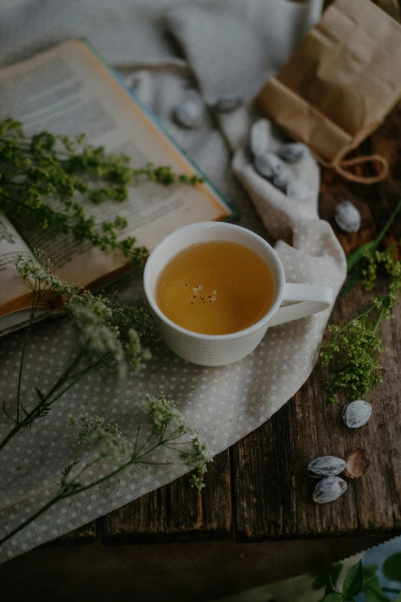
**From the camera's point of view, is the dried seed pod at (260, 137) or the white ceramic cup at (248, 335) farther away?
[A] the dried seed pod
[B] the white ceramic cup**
[A]

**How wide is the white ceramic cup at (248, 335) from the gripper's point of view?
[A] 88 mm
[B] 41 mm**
[A]

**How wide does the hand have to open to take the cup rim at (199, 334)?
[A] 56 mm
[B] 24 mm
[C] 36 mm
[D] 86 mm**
[D]

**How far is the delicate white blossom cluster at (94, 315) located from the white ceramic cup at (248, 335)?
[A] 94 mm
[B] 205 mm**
[A]

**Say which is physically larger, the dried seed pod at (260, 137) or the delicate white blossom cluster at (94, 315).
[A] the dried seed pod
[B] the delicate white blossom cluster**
[B]

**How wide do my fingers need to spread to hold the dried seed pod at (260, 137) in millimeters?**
16 mm

